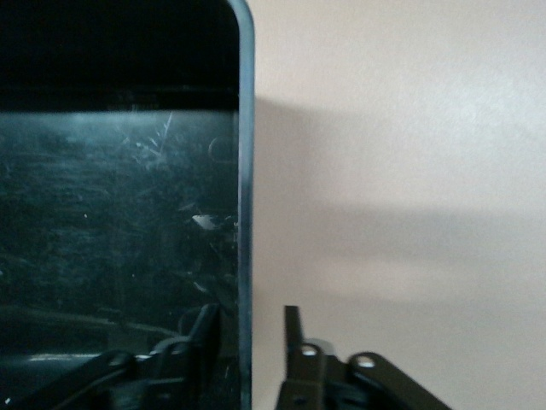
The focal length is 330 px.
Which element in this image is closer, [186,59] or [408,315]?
[186,59]

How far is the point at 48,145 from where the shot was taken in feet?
0.603

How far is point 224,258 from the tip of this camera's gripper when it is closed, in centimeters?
4.6

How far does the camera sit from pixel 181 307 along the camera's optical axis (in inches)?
7.80

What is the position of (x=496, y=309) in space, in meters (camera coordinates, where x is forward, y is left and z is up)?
(0.201, -0.136, -0.063)

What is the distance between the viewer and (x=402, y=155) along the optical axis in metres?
0.188

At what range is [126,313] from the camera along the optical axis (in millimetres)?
199

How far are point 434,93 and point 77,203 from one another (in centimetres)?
21.2

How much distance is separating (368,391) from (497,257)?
0.479 feet

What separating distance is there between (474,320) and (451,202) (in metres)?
0.076

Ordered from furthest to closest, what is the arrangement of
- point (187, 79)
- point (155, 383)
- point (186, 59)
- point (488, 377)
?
point (488, 377) → point (187, 79) → point (186, 59) → point (155, 383)

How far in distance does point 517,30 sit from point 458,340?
18.2 centimetres

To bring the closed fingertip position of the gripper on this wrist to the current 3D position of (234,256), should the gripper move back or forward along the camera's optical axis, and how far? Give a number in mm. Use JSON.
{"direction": "forward", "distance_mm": 30}

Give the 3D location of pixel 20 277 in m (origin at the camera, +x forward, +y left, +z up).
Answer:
(0.196, 0.152, -0.042)

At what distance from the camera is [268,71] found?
0.595ft

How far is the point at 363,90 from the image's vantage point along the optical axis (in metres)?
0.183

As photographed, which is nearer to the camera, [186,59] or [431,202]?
[186,59]

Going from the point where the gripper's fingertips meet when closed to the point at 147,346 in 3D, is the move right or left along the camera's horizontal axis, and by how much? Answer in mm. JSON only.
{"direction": "left", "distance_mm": 68}

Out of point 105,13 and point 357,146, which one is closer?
point 105,13

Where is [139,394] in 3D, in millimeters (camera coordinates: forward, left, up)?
(97, 40, -56)

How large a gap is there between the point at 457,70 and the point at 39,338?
0.960 ft

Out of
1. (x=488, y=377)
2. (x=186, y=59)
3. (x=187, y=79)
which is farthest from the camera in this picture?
(x=488, y=377)

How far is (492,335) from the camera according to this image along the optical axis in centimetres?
20.3

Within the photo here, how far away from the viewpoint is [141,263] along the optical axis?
0.195 metres

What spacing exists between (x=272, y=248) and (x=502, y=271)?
13.9 cm

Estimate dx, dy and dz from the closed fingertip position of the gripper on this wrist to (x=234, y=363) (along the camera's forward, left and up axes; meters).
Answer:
(0.036, 0.014, -0.036)

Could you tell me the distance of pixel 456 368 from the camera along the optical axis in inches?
8.10
